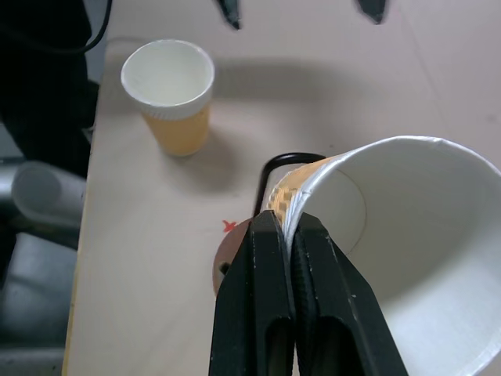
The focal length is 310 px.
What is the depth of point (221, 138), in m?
0.32
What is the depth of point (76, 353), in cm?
23.7
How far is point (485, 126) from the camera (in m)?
0.36
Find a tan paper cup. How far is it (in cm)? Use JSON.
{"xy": [167, 76], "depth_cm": 27.1}
